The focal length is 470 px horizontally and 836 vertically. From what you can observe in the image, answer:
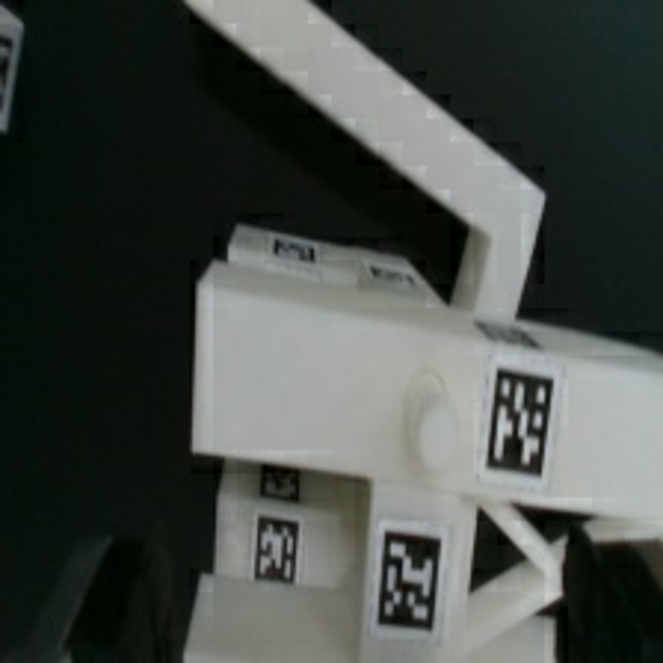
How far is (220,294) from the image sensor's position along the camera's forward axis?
0.466 ft

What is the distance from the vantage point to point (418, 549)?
0.522 ft

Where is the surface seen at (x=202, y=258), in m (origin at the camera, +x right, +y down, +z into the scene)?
(-0.069, -0.019, 0.241)

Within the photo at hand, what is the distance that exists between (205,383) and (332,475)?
0.115 metres

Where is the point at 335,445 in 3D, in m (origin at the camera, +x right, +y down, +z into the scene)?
(0.000, 0.022, 0.152)

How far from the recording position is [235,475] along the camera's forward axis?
235mm

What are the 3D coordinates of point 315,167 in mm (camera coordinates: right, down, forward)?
(-11, -46, 238)

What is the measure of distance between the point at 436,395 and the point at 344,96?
0.098m

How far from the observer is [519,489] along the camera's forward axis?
6.26 inches

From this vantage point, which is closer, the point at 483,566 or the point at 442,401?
the point at 442,401

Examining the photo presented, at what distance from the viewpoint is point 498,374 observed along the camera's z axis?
15.3 cm

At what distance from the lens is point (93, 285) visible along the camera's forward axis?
23.9cm

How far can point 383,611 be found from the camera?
16.1 cm

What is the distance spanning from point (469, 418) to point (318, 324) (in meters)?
0.053

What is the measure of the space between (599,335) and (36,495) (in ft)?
1.014

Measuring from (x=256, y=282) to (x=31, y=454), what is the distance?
0.171m

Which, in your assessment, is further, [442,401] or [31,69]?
[31,69]

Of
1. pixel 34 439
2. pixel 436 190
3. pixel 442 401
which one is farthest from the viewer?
pixel 34 439

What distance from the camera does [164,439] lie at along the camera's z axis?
0.251 m

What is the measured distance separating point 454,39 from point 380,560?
0.505 feet

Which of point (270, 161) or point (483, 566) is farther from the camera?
point (483, 566)

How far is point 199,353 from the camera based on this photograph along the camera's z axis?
14.4 centimetres

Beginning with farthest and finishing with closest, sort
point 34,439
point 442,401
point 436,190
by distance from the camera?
point 34,439 → point 436,190 → point 442,401
